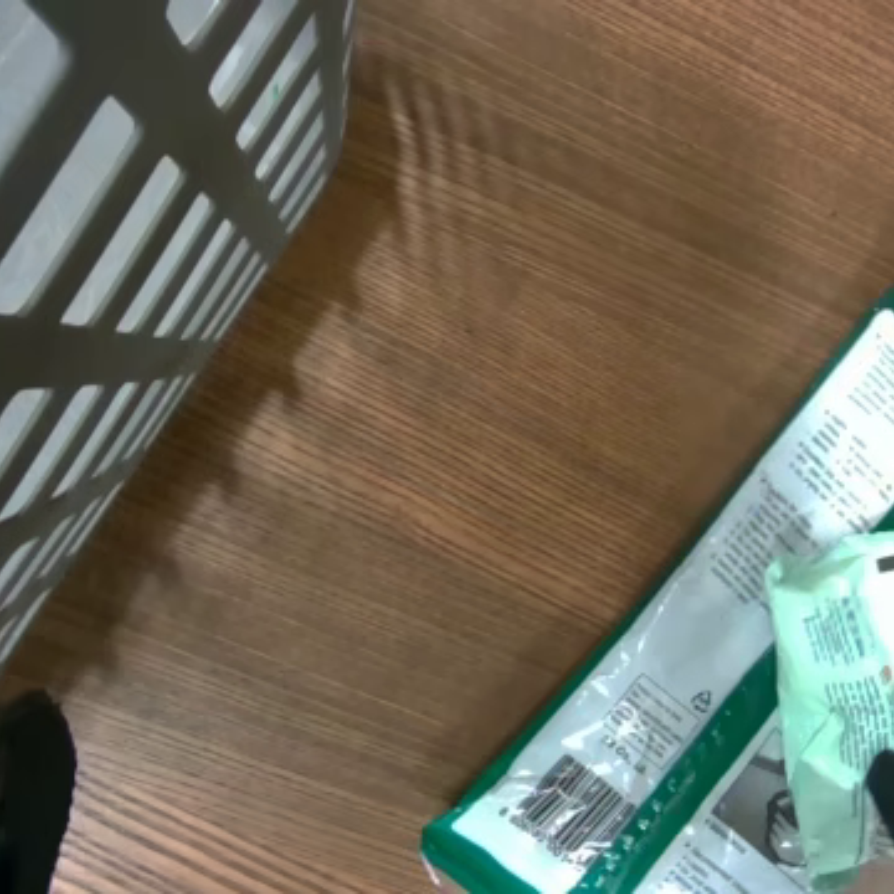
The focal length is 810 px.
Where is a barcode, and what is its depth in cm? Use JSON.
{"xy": [574, 810], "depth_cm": 28.1}
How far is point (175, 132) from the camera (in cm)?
13.4
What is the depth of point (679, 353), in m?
0.295
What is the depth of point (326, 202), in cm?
27.6
